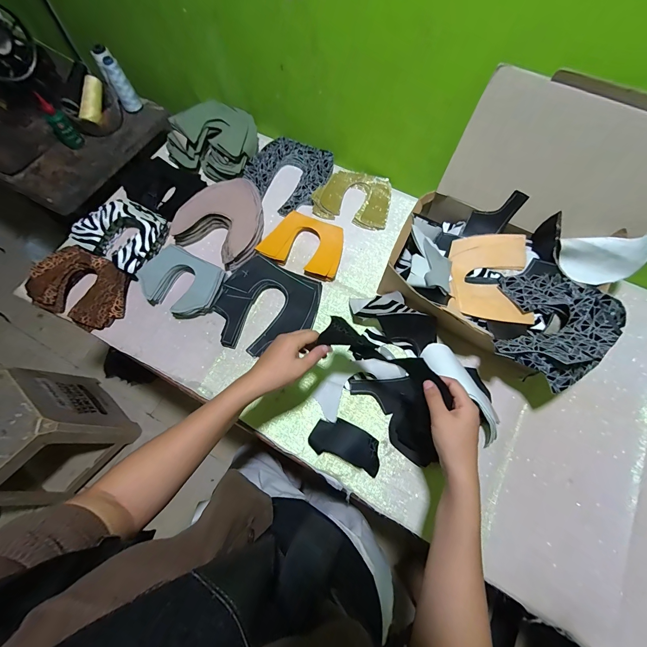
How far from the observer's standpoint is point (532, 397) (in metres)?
0.547

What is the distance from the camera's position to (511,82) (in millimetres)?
446

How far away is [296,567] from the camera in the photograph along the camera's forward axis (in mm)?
251

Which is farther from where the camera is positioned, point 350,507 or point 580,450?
point 350,507

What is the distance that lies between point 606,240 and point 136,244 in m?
0.824

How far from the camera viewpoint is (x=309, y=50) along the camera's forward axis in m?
0.560

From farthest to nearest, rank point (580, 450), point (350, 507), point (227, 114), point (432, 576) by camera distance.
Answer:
point (227, 114) > point (350, 507) > point (580, 450) > point (432, 576)

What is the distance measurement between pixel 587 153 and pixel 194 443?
66.5 cm

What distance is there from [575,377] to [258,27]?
2.608ft

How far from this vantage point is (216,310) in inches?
23.65

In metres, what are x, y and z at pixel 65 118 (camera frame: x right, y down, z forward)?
(-0.586, -0.466, 0.710)

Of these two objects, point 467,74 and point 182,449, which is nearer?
point 182,449

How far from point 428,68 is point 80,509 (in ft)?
2.409

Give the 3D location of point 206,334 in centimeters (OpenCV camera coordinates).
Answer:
(-22.3, 2.1, 59.9)

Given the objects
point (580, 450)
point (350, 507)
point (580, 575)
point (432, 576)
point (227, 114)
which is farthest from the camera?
point (227, 114)

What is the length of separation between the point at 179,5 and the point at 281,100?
0.242m

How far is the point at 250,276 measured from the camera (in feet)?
2.035

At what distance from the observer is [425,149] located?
0.623m

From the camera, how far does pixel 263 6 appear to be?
530 millimetres

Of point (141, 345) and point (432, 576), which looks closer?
point (432, 576)

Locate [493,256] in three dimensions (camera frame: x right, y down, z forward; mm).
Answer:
(306, -121, 562)

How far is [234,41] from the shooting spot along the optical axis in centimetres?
62.2

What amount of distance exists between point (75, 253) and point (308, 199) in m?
0.487
